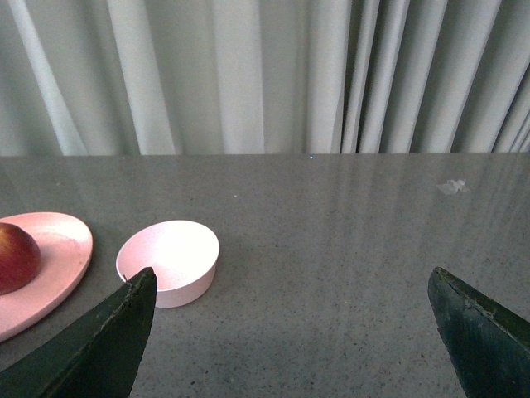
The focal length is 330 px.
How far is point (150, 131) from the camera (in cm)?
69.2
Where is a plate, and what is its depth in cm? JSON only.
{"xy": [63, 238], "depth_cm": 46.9}
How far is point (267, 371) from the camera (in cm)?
31.1
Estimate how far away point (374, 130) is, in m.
0.670
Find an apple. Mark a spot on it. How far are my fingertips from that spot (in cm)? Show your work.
Where the fingertips would meet: at (291, 277), depth ≈ 10.0 cm
Apple: at (19, 248), depth ≈ 38.1 cm
Forward = object depth - fingertip depth = 38.1 - 10.0 = 28.1 cm
Right of the fingertips ≈ -29.5 cm
Down from the fingertips ≈ 3.0 cm
Distance = √(forward² + right² + down²) = √(28.1² + (-29.5)² + 3.0²) = 40.9 cm
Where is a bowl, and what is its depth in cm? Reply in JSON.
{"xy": [179, 248], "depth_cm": 44.0}
